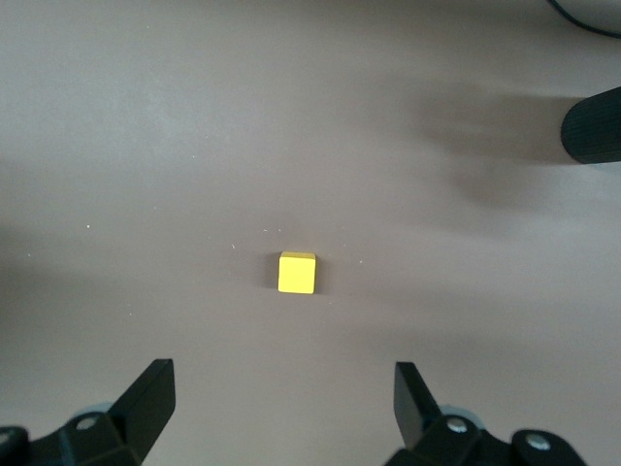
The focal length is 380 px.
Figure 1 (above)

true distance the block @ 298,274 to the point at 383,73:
12 inches
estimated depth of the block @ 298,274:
20 inches
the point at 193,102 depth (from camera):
21 inches
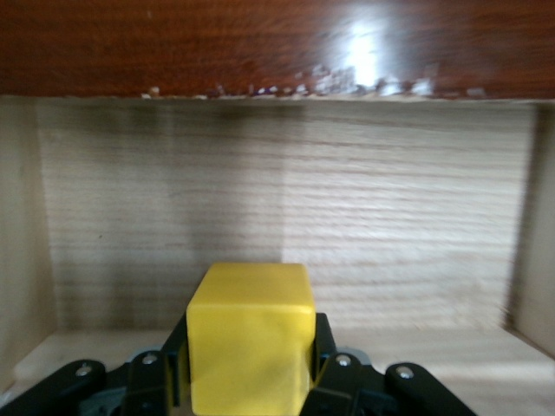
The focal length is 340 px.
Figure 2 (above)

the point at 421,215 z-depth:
8 inches
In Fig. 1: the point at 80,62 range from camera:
21 inches
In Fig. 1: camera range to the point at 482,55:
21 inches
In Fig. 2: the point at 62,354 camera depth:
7 inches
